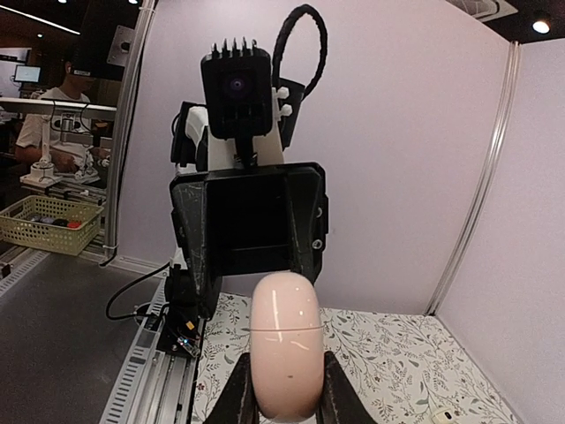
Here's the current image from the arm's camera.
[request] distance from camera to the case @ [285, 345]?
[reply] 0.069 m
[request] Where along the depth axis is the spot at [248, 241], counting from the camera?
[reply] 0.194 m
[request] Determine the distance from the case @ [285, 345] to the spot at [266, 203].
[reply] 0.123 m
